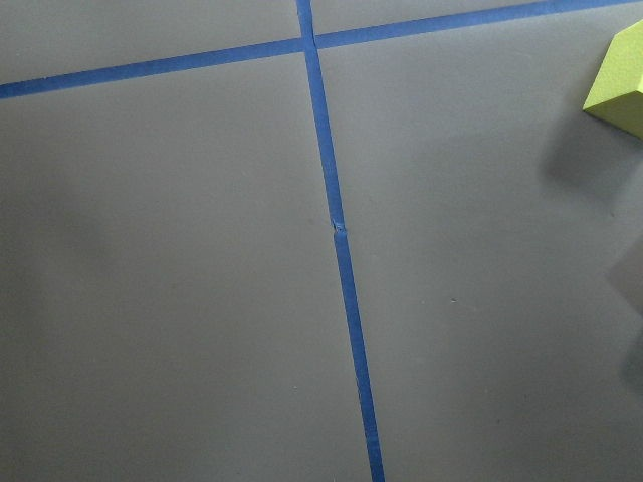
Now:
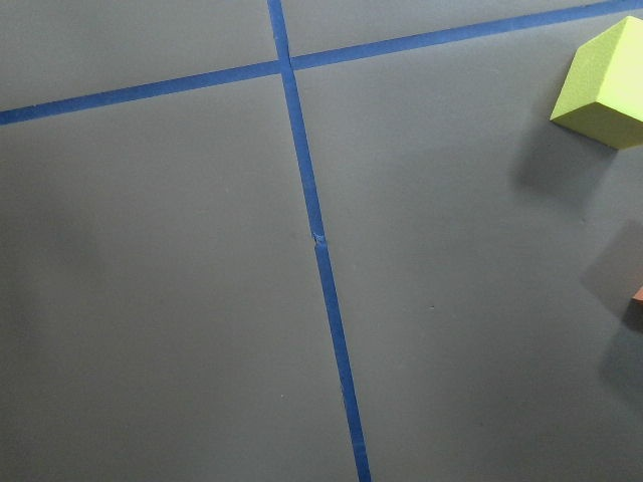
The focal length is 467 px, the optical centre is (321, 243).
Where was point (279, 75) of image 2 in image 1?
[302, 54]
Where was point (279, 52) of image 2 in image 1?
[303, 29]
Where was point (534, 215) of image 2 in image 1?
[562, 208]
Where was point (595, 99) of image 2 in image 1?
[635, 89]
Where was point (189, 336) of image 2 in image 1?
[201, 324]
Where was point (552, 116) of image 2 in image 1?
[584, 106]
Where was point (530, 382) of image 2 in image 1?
[550, 379]
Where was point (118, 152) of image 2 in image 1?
[131, 129]
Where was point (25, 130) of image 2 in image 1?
[34, 103]
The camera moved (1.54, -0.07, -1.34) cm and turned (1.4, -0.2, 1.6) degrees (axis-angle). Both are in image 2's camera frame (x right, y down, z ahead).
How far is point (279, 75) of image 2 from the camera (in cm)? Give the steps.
Same point in image 1: (302, 54)
Lens distortion: small
Without the rotation = (302, 54) rotated by (-1.4, 0.2, -1.6) degrees = (299, 68)
Disparity in x = 299 - 279 = 20 px
Pixels from centre = 299 - 321 = -22 px
Depth = (focal length · move right - pixels from centre · move ahead) / disparity = (467 · 1.54 - (-22) · (-1.34)) / 20 = (719.18 - 29.48) / 20 = 689.7 / 20 = 34.5 cm
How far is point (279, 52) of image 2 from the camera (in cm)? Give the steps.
Same point in image 1: (303, 29)
Lens distortion: small
Without the rotation = (303, 29) rotated by (-1.4, 0.2, -1.6) degrees = (299, 43)
Disparity in x = 299 - 279 = 20 px
Pixels from centre = 299 - 321 = -22 px
Depth = (focal length · move right - pixels from centre · move ahead) / disparity = (467 · 1.54 - (-22) · (-1.34)) / 20 = (719.18 - 29.48) / 20 = 689.7 / 20 = 34.5 cm
